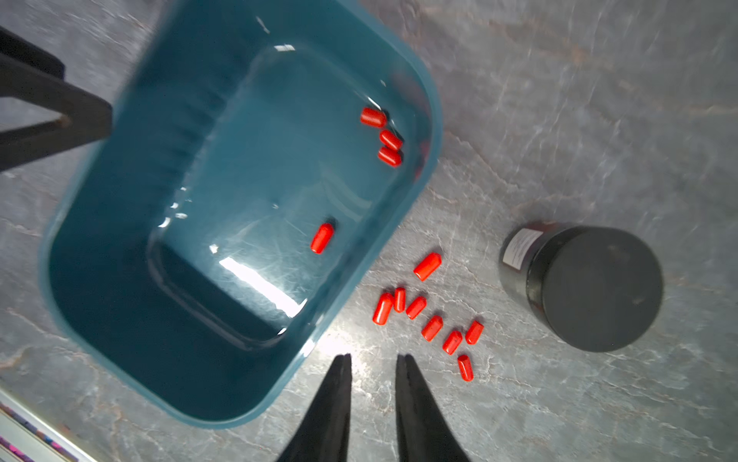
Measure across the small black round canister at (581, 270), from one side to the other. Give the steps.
True span ~ 6.6 cm
Edge pixels: (573, 346), (586, 225)
Apparent span = sqrt((586 - 573)**2 + (346 - 225)**2) = 122 px
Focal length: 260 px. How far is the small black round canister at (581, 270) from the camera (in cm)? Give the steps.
Distance = focal length * true span / apparent span = 260 * 6.6 / 122 = 14.1 cm
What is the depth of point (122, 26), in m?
0.204
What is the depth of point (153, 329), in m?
0.187
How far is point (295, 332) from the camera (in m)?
0.213
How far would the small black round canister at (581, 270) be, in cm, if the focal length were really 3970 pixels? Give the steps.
Distance = focal length * true span / apparent span = 3970 * 6.6 / 122 = 214.8 cm
